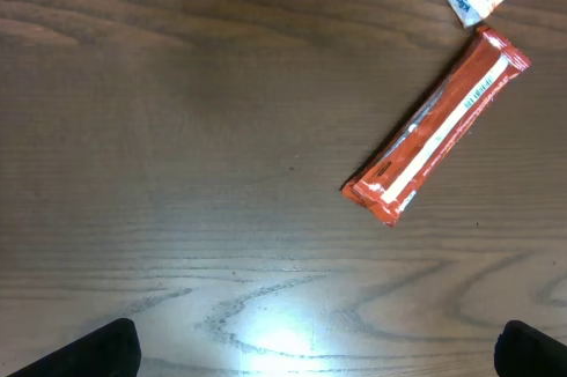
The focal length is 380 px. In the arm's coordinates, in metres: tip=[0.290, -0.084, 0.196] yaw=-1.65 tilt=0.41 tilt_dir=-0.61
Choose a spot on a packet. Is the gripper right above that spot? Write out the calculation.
Packet: pixel (383, 186)
Where the gripper would land: (257, 224)
Offset right in the image: about 0.098 m
Offset up in the image: about 0.031 m
Image right, in the arm's axes = (cos(yaw), sin(yaw)) = (cos(-1.65), sin(-1.65)) = (-0.079, -0.997)
Image up, in the arm's axes = (-sin(yaw), cos(yaw)) = (0.997, -0.079)
Move = offset right * image right + offset up * image up = 0.098 * (-0.079, -0.997) + 0.031 * (0.997, -0.079) = (0.023, -0.100) m
New position = tip + move = (0.290, -0.084) + (0.023, -0.100) = (0.313, -0.184) m
Distance to move = sqrt(0.023^2 + (-0.100)^2) = 0.103 m
Lined up (within 0.02 m)? 0.103 >= 0.02, so no
